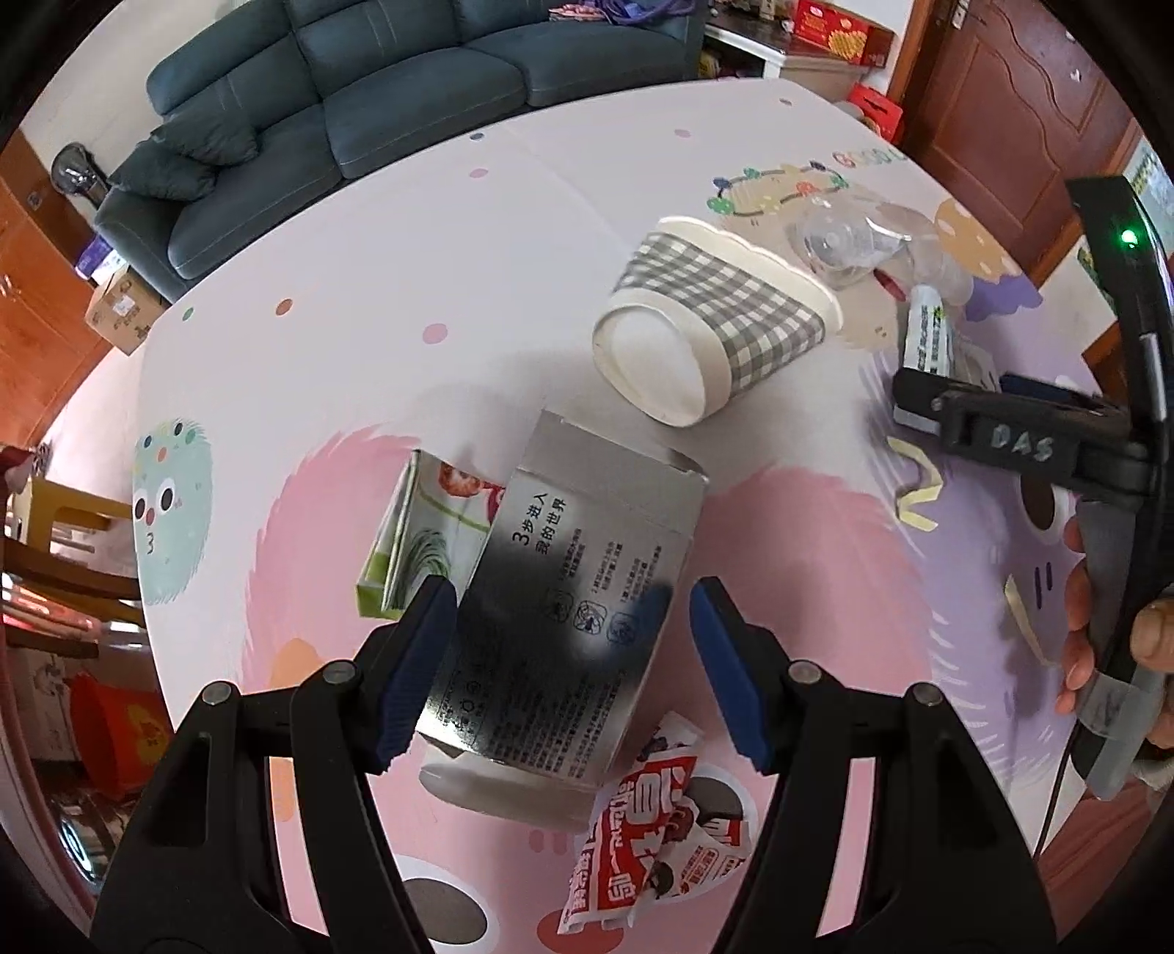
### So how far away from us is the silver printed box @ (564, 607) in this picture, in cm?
12.2 cm

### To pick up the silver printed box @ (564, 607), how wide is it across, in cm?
5.6 cm

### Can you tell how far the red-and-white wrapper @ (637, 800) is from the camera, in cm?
11.1 cm

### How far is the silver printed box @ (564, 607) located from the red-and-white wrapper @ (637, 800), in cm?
6.9 cm

